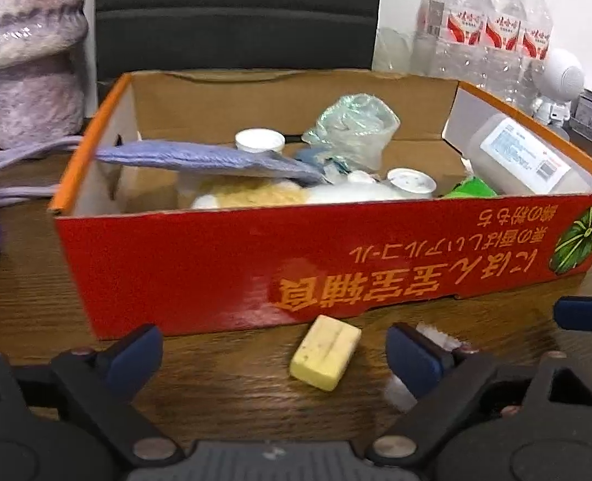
[INFO] measured depth of the point at (23, 232) (m): 0.237
[INFO] range to the point at (158, 310) (m): 0.169
[INFO] estimated 3D distance, the point at (415, 32) to the point at (23, 232) (m): 0.485
[INFO] far object the point at (441, 295) vs the point at (552, 138): point at (552, 138)
[INFO] extra camera distance the point at (415, 32) compared to the point at (439, 267) (m): 0.269
